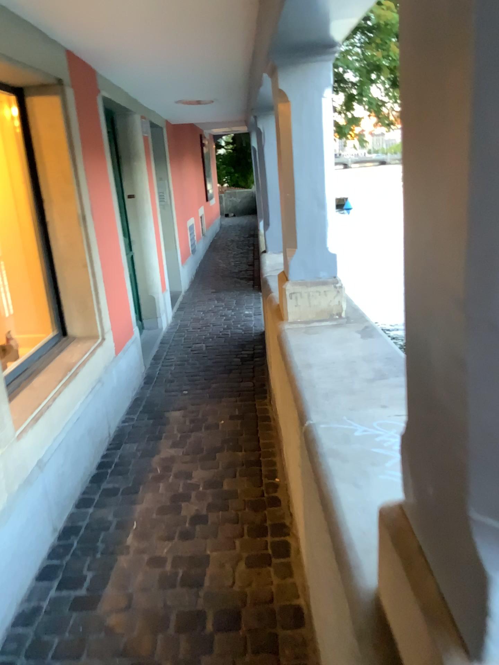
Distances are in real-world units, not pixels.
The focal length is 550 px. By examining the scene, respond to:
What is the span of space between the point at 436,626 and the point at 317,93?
2041 mm

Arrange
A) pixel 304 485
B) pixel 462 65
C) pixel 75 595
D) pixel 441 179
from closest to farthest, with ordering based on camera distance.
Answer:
pixel 462 65 → pixel 441 179 → pixel 304 485 → pixel 75 595

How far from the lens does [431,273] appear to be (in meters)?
0.59

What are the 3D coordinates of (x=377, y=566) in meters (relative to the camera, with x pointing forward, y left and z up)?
(0.91, -0.21, -0.40)

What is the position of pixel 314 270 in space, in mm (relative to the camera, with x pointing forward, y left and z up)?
(2461, -296, 246)

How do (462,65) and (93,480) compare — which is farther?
(93,480)

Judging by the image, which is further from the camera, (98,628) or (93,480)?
(93,480)

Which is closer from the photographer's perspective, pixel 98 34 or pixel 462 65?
pixel 462 65

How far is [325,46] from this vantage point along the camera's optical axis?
2.04 meters

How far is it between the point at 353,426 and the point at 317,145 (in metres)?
1.32

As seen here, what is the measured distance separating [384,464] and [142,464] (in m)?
1.77

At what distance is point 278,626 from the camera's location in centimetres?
173

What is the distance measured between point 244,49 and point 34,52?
1.16 metres

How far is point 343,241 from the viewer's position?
8.14 feet

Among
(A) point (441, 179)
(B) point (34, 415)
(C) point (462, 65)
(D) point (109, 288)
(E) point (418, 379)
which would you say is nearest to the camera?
(C) point (462, 65)

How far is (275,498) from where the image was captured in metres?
2.42

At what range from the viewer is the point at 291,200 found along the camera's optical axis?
7.93 ft

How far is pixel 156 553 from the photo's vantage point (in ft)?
6.92

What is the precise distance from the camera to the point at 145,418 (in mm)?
3338

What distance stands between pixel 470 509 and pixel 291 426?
135 centimetres

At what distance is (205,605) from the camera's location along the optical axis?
1.83m

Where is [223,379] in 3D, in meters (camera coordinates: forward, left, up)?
(3.87, 0.17, -0.38)

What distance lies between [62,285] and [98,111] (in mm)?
1224
